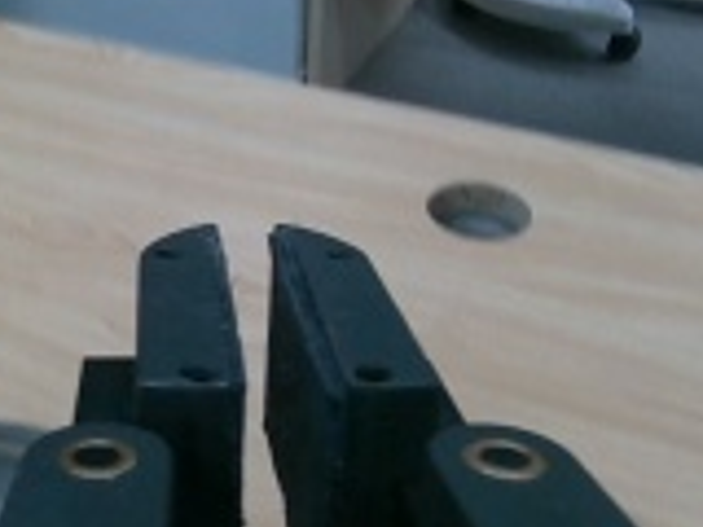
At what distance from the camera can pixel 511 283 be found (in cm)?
44.1

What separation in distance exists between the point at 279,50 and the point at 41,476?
5.290 feet

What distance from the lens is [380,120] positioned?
551 mm

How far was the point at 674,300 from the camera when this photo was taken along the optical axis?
1.444 feet

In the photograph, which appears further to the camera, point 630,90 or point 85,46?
point 630,90

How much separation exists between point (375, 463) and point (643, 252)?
40.7 cm

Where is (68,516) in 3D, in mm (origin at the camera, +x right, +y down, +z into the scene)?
(-19, 17, 61)

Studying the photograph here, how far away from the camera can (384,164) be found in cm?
51.5

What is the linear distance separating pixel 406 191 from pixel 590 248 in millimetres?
91

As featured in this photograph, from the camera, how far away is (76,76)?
22.78 inches

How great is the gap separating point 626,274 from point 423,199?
9.9 cm

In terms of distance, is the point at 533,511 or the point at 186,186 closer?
the point at 533,511

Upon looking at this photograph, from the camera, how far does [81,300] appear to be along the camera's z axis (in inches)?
16.15

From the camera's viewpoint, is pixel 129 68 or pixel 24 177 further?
pixel 129 68

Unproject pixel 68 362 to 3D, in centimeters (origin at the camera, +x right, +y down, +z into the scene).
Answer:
(-11.6, 4.1, 37.9)

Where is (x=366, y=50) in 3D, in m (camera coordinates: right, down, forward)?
(0.023, -0.408, 1.858)

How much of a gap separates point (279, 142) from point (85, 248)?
134 mm

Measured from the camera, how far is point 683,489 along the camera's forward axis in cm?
35.8

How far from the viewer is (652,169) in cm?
52.3

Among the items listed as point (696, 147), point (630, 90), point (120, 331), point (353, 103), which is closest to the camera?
point (120, 331)

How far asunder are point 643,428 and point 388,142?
21.6 cm

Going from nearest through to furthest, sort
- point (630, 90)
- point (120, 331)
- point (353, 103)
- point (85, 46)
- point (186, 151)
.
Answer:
point (120, 331) < point (186, 151) < point (353, 103) < point (85, 46) < point (630, 90)

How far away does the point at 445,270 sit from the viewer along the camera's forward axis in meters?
0.446
